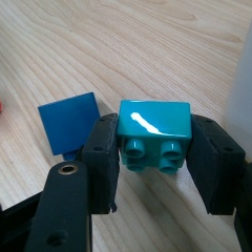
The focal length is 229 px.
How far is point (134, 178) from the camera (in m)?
0.129
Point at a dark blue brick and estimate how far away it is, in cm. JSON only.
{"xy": [69, 121], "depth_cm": 12.6}
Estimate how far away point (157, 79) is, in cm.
17.3
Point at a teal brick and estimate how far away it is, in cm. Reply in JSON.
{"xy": [154, 123], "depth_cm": 9.4}
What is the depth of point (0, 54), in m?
0.209
